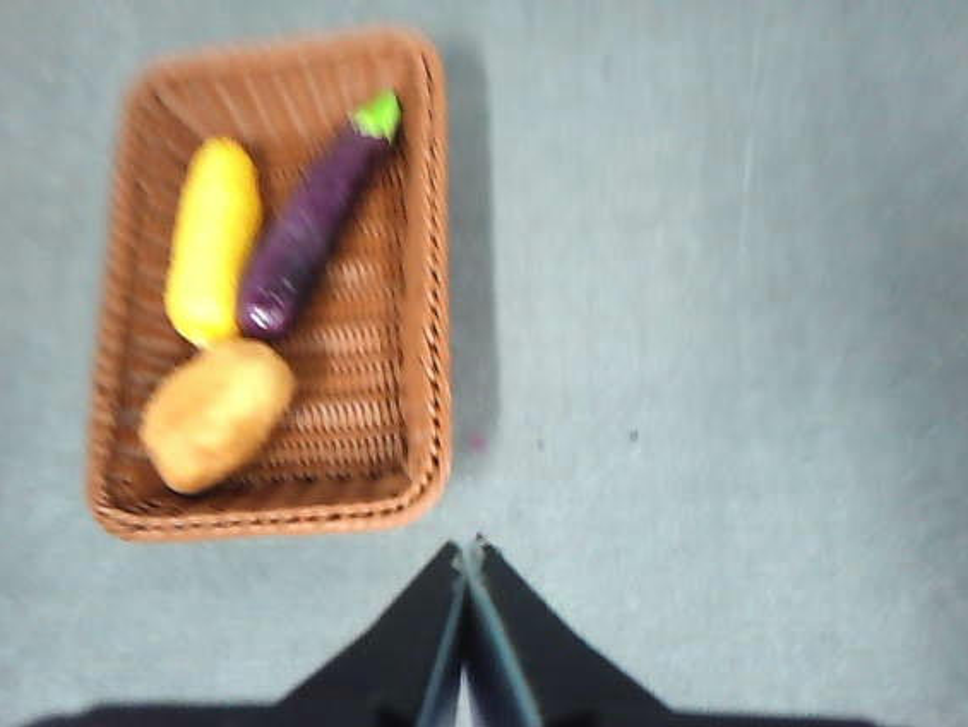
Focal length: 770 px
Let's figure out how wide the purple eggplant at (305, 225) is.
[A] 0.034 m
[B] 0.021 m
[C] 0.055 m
A

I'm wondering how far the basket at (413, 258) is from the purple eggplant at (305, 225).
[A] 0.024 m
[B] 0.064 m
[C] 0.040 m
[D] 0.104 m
B

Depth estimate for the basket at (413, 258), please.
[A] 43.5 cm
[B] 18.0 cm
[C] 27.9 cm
A

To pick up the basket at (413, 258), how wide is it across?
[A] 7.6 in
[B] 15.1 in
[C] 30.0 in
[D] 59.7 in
A

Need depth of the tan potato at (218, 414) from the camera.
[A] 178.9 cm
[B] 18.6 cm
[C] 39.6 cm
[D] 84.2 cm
C

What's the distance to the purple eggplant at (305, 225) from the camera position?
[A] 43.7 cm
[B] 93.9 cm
A

